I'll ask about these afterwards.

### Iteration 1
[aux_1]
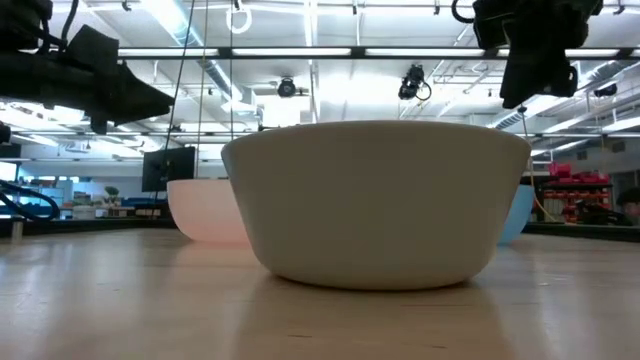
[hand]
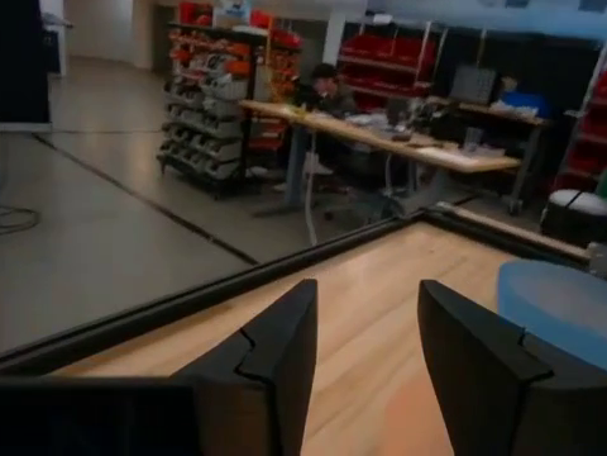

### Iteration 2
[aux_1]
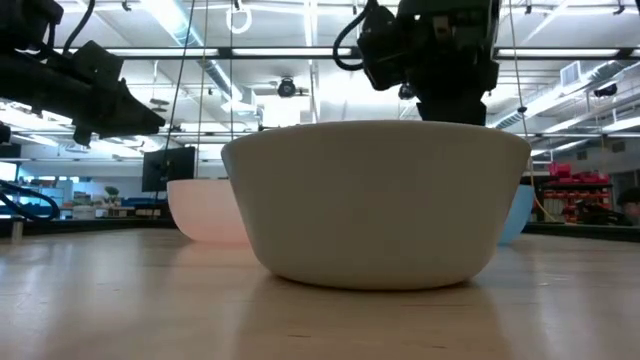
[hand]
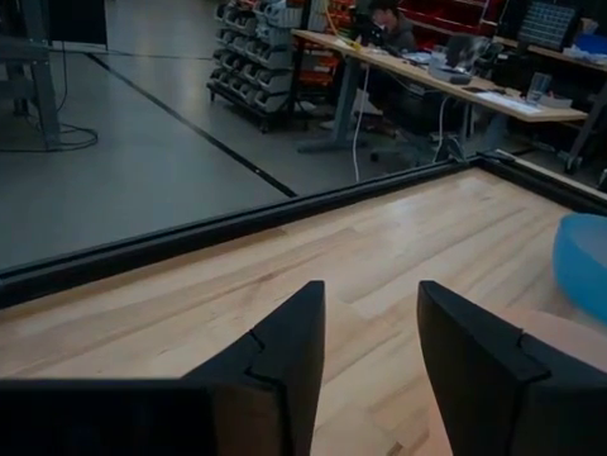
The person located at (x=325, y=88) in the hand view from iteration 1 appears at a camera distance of 287.7 cm.
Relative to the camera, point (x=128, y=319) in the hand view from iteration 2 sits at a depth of 29.8 cm.
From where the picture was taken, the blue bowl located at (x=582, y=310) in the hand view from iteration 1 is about 44.3 cm away.
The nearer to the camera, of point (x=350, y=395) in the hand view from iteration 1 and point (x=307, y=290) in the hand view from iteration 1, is point (x=307, y=290) in the hand view from iteration 1.
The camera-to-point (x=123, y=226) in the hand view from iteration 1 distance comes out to 250.2 cm.
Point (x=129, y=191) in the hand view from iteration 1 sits 303.4 cm from the camera.
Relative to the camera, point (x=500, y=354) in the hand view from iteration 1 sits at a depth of 6.3 cm.
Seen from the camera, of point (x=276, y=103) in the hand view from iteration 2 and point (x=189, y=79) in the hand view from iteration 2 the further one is point (x=189, y=79) in the hand view from iteration 2.
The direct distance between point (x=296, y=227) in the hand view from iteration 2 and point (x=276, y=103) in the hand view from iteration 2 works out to 298.7 cm.
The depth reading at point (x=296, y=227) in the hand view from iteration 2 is 44.7 cm.
